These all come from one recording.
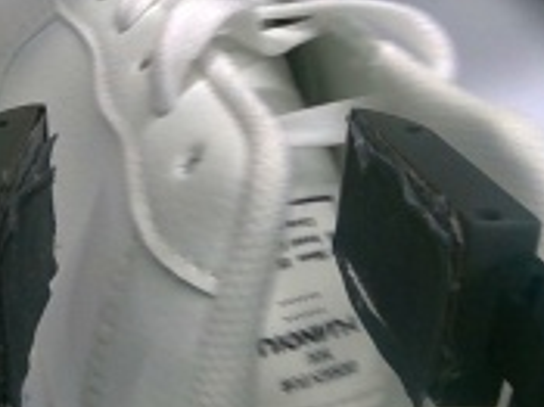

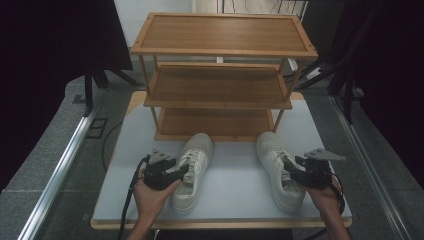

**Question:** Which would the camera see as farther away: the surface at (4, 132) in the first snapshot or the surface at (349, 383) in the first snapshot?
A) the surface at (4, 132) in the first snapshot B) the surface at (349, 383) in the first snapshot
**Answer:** B

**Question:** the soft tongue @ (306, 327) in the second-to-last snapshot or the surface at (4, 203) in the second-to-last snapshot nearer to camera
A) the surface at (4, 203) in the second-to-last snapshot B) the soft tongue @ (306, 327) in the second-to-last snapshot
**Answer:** A

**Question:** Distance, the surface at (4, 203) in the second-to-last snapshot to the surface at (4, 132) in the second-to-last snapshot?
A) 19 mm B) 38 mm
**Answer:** A

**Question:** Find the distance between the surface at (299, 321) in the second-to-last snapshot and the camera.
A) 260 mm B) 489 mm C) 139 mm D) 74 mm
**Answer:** C

